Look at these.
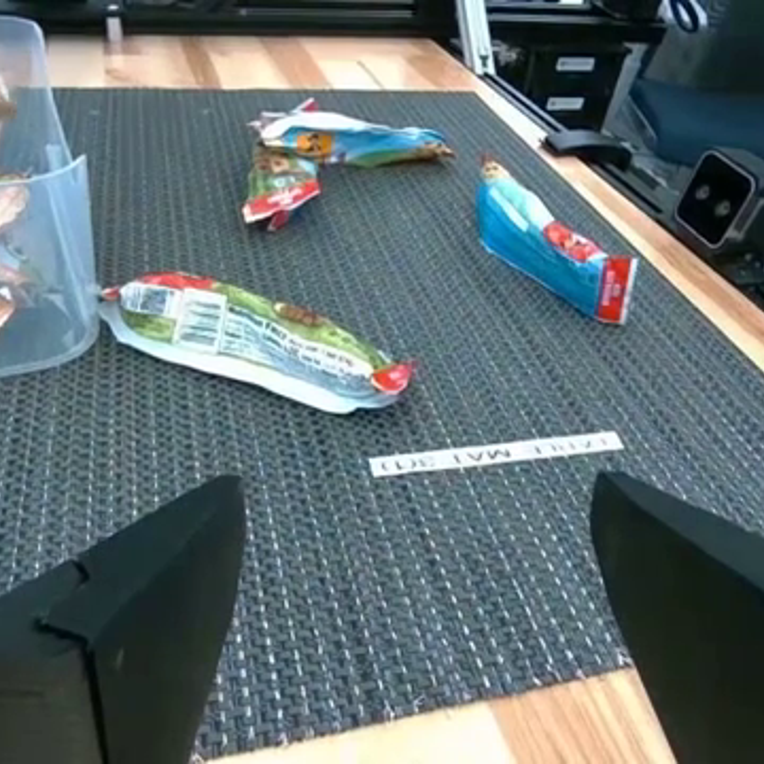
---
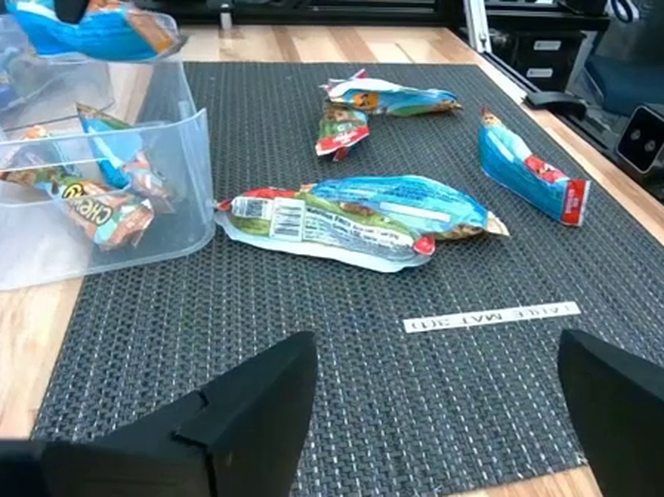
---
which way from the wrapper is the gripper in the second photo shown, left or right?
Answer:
left
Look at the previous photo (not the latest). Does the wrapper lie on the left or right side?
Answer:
left
